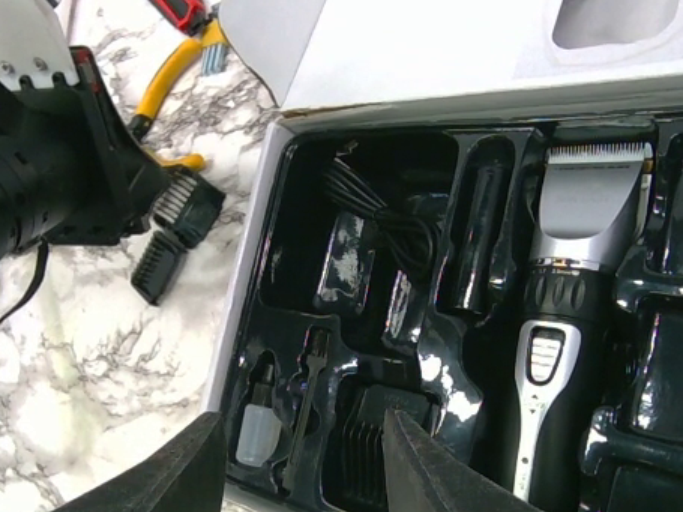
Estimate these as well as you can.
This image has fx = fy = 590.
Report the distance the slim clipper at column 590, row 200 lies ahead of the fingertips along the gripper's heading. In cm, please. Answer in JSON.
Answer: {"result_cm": 11.5}
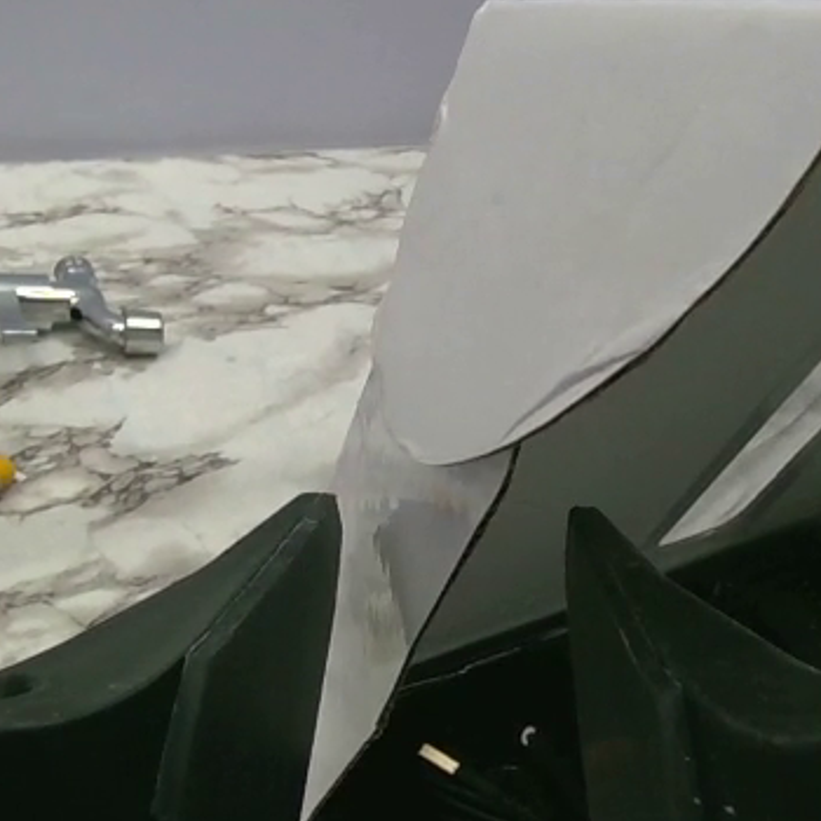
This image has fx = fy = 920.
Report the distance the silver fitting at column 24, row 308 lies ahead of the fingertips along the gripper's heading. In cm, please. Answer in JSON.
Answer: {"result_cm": 24.6}
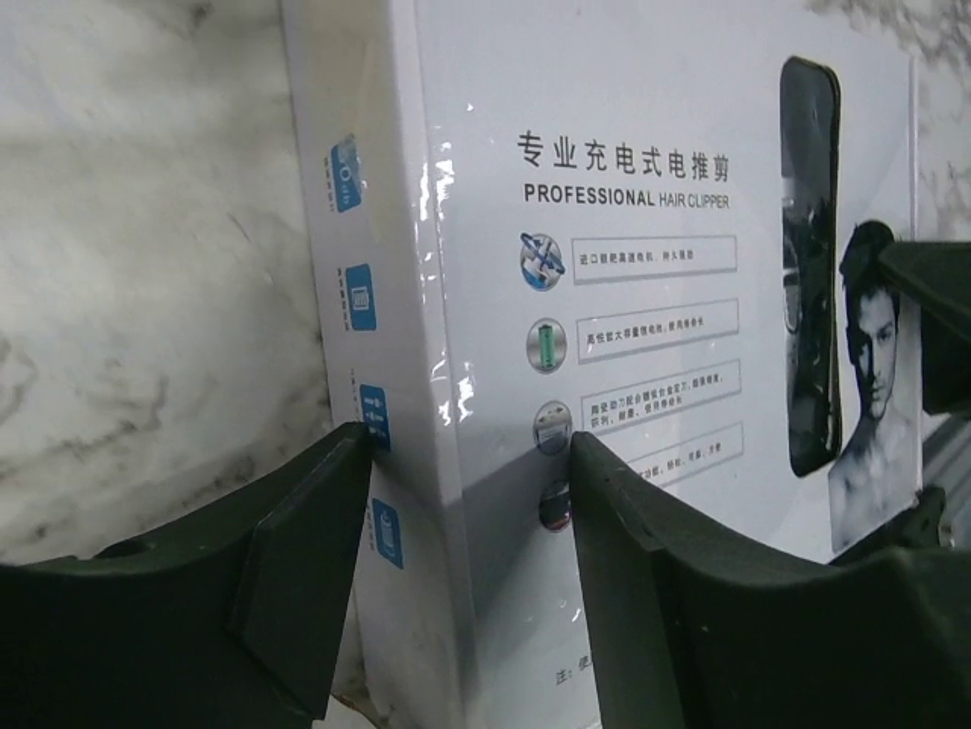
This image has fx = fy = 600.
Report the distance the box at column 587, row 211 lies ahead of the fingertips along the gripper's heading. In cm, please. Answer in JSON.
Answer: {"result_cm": 4.6}
